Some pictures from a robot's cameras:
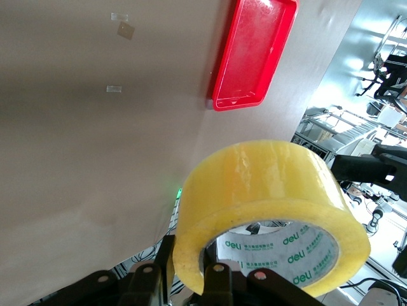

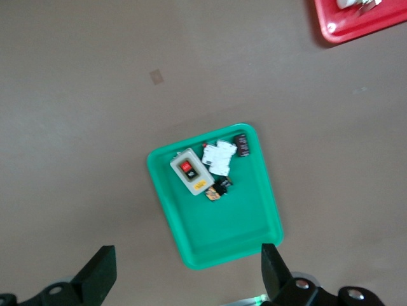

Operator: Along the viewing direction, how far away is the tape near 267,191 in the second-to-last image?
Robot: Around 11.3 centimetres
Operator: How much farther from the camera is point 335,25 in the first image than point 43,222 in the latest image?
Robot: 39.6 centimetres
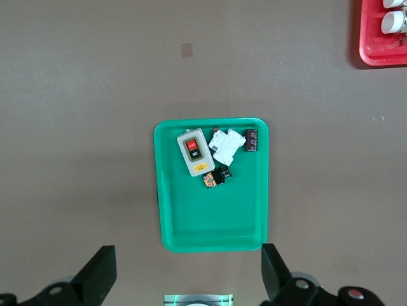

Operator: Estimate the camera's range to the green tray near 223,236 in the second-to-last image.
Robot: Around 64.1 centimetres
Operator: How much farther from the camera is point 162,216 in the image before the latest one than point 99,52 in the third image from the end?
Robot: 19.0 centimetres
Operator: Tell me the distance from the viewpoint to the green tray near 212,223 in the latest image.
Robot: Around 63.1 centimetres
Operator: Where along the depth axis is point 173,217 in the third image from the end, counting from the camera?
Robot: Around 94.9 centimetres
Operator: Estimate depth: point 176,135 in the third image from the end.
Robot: Around 70.2 centimetres
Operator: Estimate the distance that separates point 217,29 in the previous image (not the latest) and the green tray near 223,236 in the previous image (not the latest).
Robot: Around 49.7 centimetres
